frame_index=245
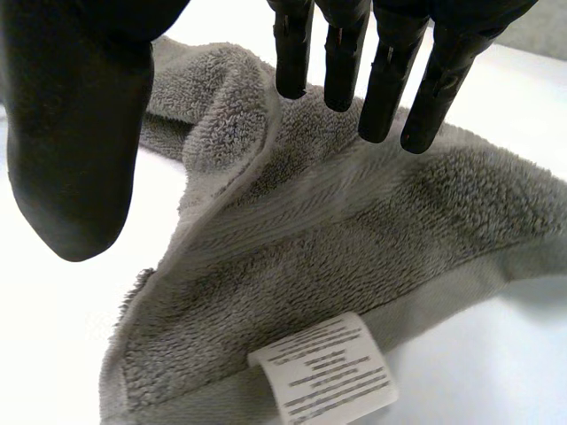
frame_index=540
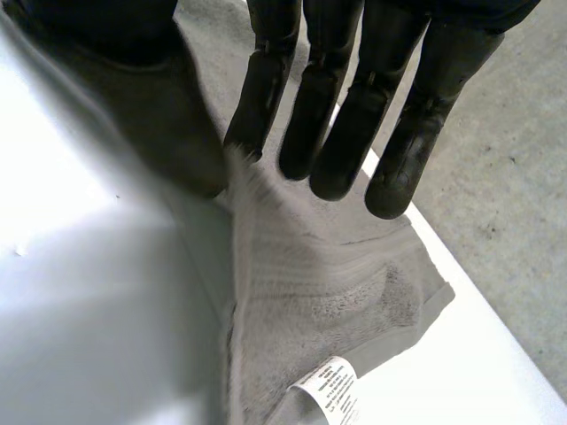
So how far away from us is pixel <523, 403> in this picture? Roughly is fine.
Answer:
Roughly 441 millimetres.
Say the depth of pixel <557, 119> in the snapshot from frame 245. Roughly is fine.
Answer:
Roughly 463 millimetres.
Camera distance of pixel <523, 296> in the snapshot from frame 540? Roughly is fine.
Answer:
Roughly 546 millimetres.
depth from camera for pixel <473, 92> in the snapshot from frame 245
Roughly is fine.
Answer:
Roughly 488 millimetres.
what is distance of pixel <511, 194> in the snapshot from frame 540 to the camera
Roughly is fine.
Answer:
Roughly 559 millimetres.
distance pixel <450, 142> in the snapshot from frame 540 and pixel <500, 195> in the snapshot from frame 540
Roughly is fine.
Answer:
Roughly 121 millimetres.
